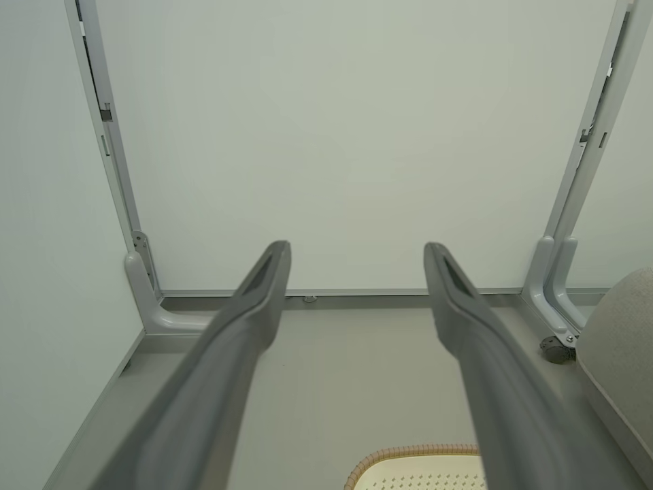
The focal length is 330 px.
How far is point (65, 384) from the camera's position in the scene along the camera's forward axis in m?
0.483

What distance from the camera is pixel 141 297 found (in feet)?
2.190

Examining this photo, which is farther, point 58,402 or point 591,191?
point 591,191

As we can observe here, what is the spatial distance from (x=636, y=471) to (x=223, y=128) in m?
0.951

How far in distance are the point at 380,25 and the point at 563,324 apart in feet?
2.503

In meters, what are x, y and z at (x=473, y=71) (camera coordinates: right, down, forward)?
(0.286, -0.337, 0.615)

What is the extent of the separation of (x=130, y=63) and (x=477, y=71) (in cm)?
64.2

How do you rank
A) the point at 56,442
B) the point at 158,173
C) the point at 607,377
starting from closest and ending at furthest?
1. the point at 56,442
2. the point at 607,377
3. the point at 158,173

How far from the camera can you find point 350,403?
655 millimetres

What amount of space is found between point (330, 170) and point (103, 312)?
0.481 metres

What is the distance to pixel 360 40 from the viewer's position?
1.921 ft

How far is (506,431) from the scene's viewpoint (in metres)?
0.056

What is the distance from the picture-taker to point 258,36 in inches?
22.77

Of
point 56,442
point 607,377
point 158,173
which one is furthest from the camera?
point 158,173

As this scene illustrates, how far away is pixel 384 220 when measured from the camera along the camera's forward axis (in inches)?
29.78

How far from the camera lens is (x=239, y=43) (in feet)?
1.908

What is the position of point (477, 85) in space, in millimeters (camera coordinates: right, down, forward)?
(299, -315, 627)

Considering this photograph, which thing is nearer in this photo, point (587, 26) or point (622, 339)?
point (622, 339)

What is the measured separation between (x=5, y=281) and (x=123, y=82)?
0.400 meters

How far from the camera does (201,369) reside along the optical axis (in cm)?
6.8

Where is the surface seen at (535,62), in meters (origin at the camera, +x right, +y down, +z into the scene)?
(0.412, -0.359, 0.610)

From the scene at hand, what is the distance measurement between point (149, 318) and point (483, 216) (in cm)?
76.0
